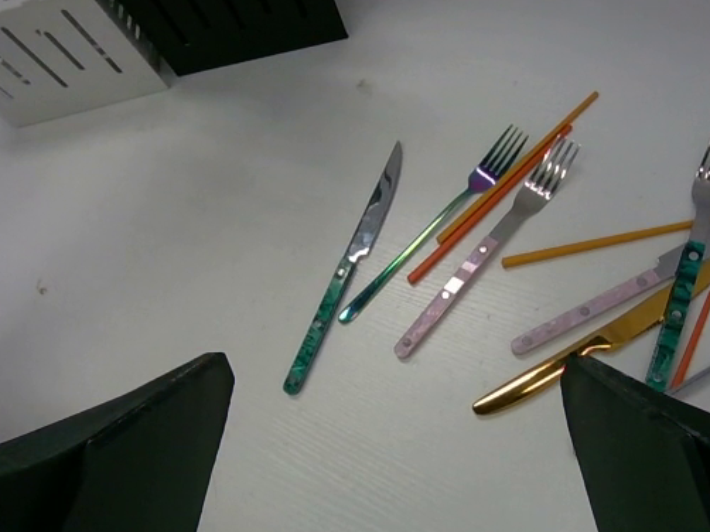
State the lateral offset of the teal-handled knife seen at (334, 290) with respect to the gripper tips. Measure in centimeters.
The left/right displacement of the teal-handled knife seen at (334, 290) relative to the tool tip is 4.7 cm to the left.

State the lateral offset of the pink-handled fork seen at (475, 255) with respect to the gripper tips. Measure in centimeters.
The left/right displacement of the pink-handled fork seen at (475, 255) relative to the tool tip is 6.2 cm to the right.

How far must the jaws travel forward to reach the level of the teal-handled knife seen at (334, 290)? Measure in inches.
Depth-wise, along the approach, the teal-handled knife seen at (334, 290) lies in front of the fingers by 8.1 in.

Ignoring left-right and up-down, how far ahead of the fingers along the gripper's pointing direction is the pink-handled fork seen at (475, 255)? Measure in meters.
Along the gripper's pointing direction, the pink-handled fork seen at (475, 255) lies ahead of the fingertips by 0.214 m.

